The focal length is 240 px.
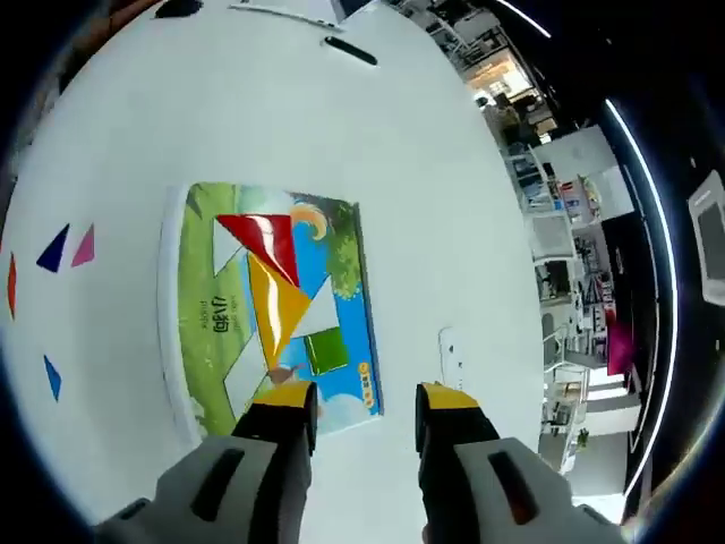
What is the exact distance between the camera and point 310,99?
243 millimetres

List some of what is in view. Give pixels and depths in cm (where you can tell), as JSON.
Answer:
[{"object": "pattern sheet", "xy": [205, 283], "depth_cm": 13.5}, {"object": "table", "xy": [453, 203], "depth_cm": 38.9}, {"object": "small blue triangle", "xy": [51, 377]}]

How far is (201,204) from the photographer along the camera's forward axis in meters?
0.140

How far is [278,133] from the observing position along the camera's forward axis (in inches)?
8.23

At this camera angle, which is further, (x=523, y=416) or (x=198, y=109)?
(x=523, y=416)

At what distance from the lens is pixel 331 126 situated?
0.254 meters

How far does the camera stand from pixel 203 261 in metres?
0.136

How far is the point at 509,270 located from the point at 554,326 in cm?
234.0

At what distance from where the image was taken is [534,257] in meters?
1.588

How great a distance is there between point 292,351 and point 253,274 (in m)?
0.062

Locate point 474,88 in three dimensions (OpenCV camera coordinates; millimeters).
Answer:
(2226, -3786, 3445)

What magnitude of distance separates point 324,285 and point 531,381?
0.699 m

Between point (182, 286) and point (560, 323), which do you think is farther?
point (560, 323)

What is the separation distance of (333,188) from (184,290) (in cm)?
17.6

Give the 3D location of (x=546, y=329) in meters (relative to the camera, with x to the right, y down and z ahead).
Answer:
(1.713, 0.528, 1.749)

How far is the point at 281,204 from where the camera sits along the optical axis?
0.593 ft

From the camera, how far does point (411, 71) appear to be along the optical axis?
1.496 feet
